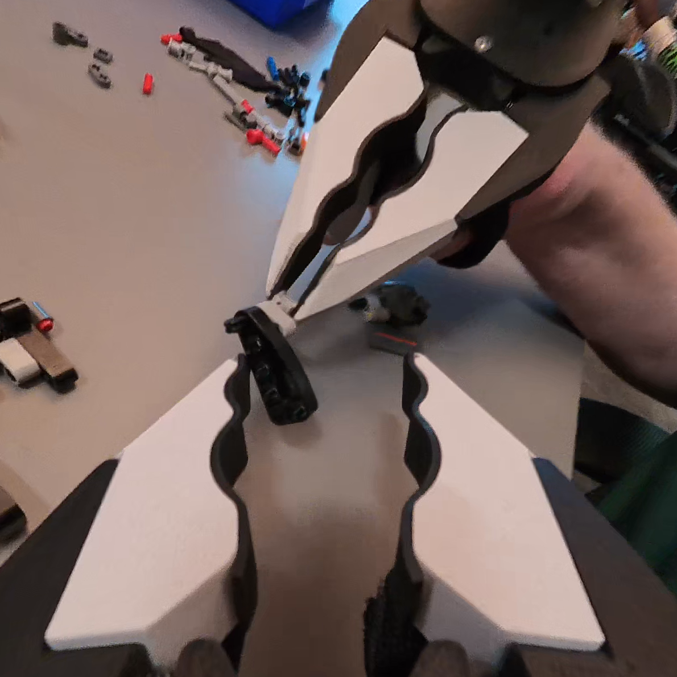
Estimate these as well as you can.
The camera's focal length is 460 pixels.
### Could you estimate how far the point at 577,625 is from the camera? No need to be exact. Answer in a sentence.
The point at 577,625 sits 6 cm from the camera.

### Could you estimate how far the point at 392,302 is from the camera? No need to be exact. Answer in a sentence.
The point at 392,302 sits 25 cm from the camera.

### Could you estimate how far the point at 194,74 is from the camera? No need to be exact. Answer in a sentence.
The point at 194,74 sits 32 cm from the camera.

### Could you estimate how far the point at 254,600 is from the camera? No need to be exact. Answer in a sentence.
The point at 254,600 sits 8 cm from the camera.

### Could you estimate how far the point at 288,500 is from the camera? No need to be exact. Answer in a sentence.
The point at 288,500 sits 17 cm from the camera.

### Could you estimate how far the point at 165,154 is from the camera? No need to be exact. Answer in a sentence.
The point at 165,154 sits 26 cm from the camera.

